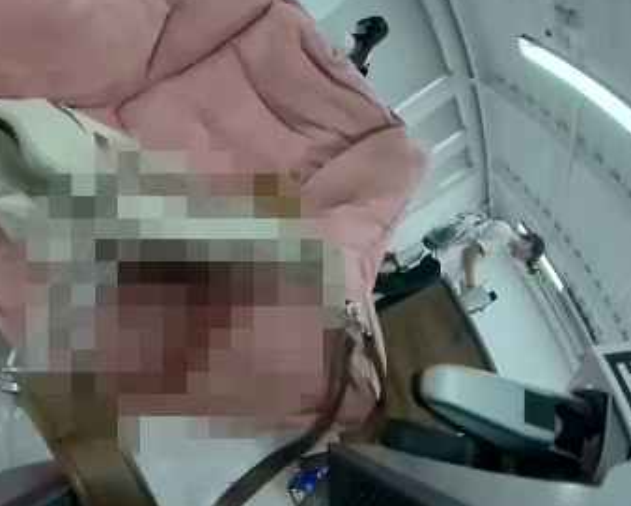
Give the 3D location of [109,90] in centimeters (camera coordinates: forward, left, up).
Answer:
(35.9, 30.5, 28.6)

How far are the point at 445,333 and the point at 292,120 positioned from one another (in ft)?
2.458

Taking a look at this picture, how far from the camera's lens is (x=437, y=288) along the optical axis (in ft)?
3.157

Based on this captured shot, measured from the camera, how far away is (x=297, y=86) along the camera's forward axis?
595 mm

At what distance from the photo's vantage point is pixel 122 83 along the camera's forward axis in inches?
14.94

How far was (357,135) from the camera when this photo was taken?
657mm

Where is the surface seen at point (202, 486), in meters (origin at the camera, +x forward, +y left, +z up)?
(0.511, 0.251, -0.586)

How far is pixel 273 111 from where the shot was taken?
60.6 cm

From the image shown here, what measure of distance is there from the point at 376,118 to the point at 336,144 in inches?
4.77

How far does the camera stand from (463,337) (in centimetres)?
85.0

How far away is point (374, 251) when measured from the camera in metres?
0.458

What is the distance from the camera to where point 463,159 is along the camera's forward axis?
4.645 metres

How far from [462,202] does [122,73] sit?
5.600 meters

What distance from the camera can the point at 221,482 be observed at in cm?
55.6

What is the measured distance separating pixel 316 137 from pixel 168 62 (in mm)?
331

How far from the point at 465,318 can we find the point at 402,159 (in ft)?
1.780

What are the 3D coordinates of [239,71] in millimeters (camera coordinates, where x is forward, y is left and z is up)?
(559, 136, 392)

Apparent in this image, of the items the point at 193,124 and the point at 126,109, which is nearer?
the point at 126,109

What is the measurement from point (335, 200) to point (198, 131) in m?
0.295
